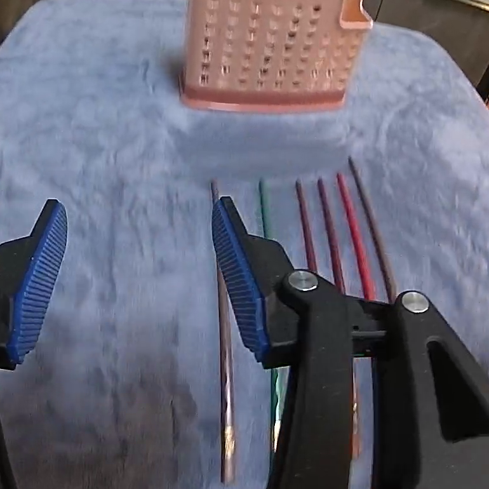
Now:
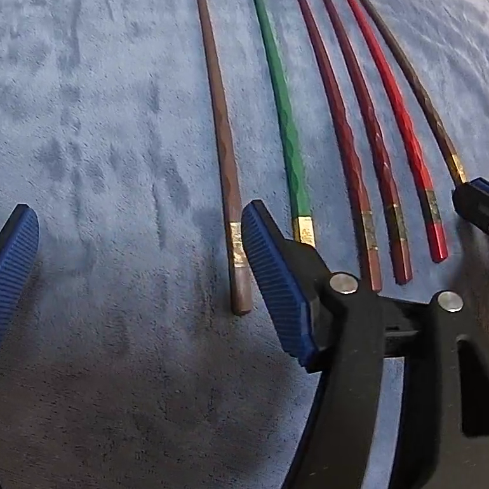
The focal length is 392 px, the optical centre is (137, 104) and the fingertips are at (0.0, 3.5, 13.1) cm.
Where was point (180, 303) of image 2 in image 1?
[186, 478]
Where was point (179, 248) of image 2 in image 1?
[187, 445]
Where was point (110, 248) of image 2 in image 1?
[138, 444]
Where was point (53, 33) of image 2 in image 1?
[94, 268]
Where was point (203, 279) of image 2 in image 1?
[203, 464]
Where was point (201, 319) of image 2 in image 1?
[200, 487]
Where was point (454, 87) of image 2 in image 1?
[430, 286]
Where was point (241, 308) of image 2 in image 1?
[228, 480]
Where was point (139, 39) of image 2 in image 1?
[164, 276]
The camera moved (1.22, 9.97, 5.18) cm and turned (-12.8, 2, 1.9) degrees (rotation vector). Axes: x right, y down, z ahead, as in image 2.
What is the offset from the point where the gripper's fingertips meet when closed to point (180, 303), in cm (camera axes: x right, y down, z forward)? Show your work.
In image 1: (186, 478)
Lens distortion: too large to triangulate
Depth by eye: about 14.1 cm
Right of the camera: about 1.7 cm
Down from the camera: about 8.0 cm
From the fingertips = (right, down, depth) - fingertips = (1.7, 8.0, 14.1) - (0.0, 3.5, 13.1) = (1.7, 4.5, 1.0) cm
Between the fingers? no
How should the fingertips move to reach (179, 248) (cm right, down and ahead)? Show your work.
In image 1: (187, 445)
Lens distortion: too large to triangulate
Depth by eye: about 15.5 cm
Right of the camera: about 1.8 cm
Down from the camera: about 6.0 cm
From the fingertips = (right, down, depth) - fingertips = (1.8, 6.0, 15.5) - (0.0, 3.5, 13.1) = (1.8, 2.5, 2.4) cm
Between the fingers? no
